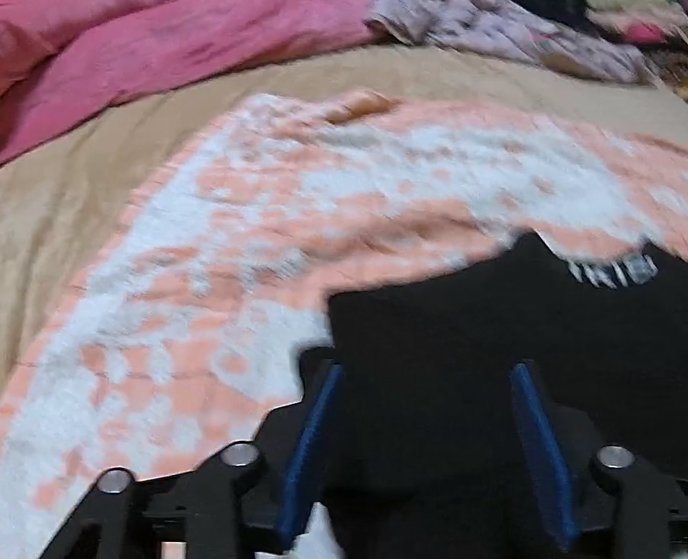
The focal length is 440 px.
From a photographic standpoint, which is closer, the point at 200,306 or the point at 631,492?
the point at 631,492

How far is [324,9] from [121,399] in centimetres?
82.4

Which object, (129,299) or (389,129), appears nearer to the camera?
(129,299)

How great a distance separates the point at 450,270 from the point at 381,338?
8.4 cm

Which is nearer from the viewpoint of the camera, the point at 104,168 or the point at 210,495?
the point at 210,495

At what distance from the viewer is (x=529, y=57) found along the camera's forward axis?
0.789 m

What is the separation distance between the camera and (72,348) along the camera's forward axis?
0.251 metres

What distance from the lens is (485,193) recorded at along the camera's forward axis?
0.370 metres

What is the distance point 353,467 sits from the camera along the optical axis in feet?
0.575

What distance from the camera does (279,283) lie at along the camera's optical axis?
29.3 centimetres

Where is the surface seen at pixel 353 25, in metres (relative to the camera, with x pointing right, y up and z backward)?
(0.001, 0.520, -0.795)

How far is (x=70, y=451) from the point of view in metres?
0.203

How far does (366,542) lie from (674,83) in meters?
1.745

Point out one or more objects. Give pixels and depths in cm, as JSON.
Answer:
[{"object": "orange-and-white blanket", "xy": [298, 211], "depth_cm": 36.2}, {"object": "small black garment", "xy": [604, 353], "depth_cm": 23.2}]

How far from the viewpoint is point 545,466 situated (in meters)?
0.074

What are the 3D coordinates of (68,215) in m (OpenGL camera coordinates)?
(-0.283, 0.061, -0.378)

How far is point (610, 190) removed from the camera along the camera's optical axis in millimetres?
408

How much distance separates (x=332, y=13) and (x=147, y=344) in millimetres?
780
